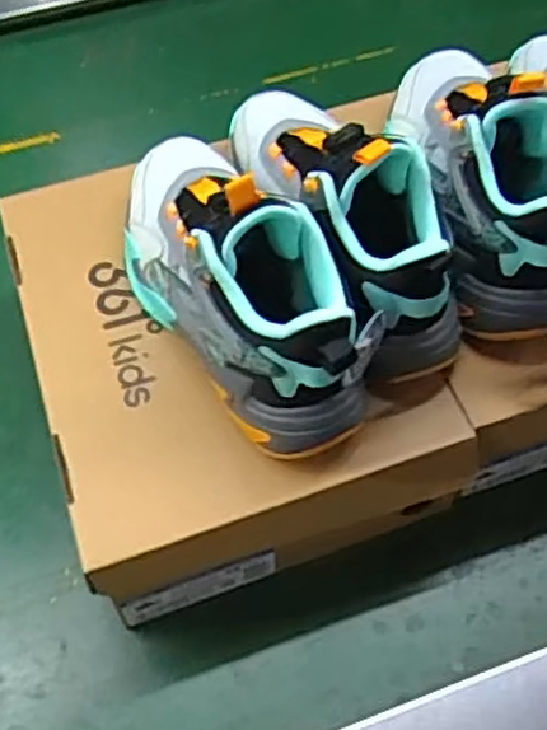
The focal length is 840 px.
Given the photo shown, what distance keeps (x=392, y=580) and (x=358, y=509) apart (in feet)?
0.298

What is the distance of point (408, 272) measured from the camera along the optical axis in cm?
47.4

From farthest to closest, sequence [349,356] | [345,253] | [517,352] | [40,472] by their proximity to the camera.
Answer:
[40,472], [517,352], [345,253], [349,356]

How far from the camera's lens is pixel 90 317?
1.935 feet

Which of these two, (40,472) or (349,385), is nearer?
(349,385)

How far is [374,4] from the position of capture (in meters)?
1.069

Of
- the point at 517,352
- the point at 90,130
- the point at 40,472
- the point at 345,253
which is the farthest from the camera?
the point at 90,130

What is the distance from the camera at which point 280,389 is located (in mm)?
477

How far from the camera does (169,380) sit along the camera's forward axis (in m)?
0.564

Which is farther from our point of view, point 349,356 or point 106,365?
point 106,365

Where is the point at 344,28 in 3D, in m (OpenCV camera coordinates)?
(0.094, -0.449, 1.091)

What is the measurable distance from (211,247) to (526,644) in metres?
0.347

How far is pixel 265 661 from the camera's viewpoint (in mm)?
573

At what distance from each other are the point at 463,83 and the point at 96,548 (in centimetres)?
42.9

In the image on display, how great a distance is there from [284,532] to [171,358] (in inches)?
5.44

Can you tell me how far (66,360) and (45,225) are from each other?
0.125 meters

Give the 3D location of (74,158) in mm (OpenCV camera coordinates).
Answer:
(-214, -222, 884)

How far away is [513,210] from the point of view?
497mm

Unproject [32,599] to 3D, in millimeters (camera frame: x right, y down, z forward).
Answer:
(-170, 164, 606)

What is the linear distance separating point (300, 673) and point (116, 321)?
265 mm

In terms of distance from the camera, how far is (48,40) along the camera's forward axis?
997 millimetres

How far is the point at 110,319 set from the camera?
1.928 ft

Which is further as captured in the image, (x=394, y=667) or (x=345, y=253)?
(x=394, y=667)
